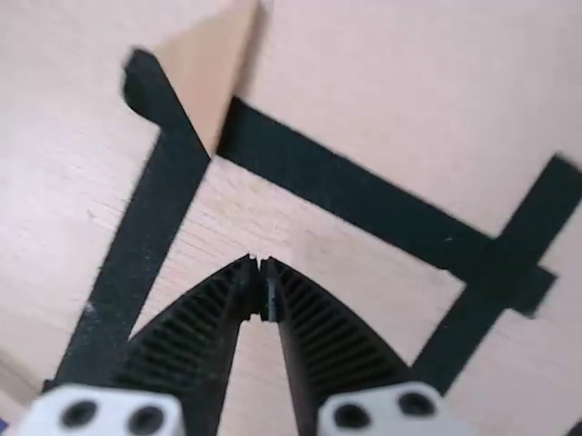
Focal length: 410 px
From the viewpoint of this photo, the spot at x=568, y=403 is 6.4 inches away.
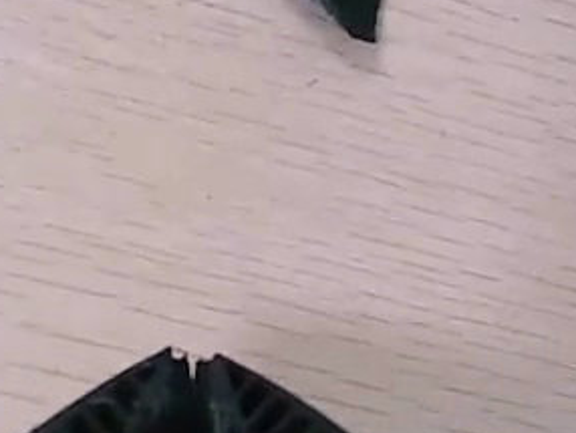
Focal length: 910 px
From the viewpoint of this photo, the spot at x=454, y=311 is 5.9 inches away.
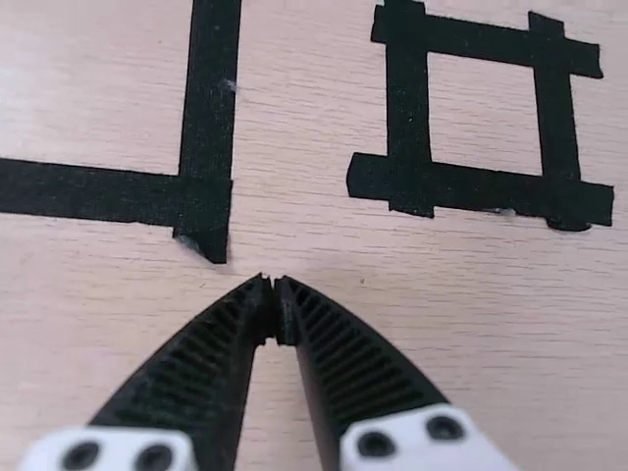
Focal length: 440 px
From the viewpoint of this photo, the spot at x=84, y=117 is 6.2 inches away.
